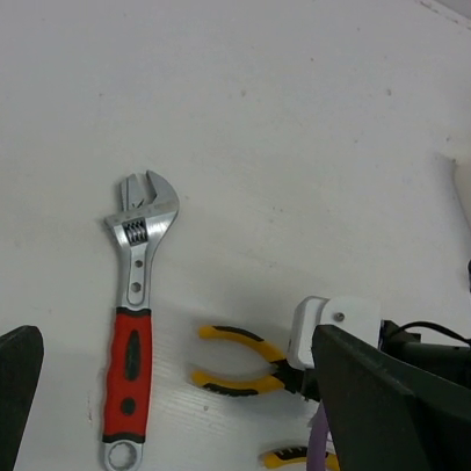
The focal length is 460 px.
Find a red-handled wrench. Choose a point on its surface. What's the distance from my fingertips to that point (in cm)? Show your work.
Where the fingertips would meet: at (175, 334), depth ≈ 14.9 cm
Red-handled wrench: at (139, 226), depth ≈ 38.8 cm
Forward = object depth - fingertip depth = 38.8 - 14.9 = 23.9 cm
Right of the fingertips ≈ -4.0 cm
Down from the fingertips ≈ -6.6 cm
Straight-line distance = √(forward² + right² + down²) = √(23.9² + (-4.0)² + (-6.6)²) = 25.1 cm
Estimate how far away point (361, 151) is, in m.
0.481
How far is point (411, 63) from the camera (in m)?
0.525
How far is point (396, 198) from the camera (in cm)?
48.1
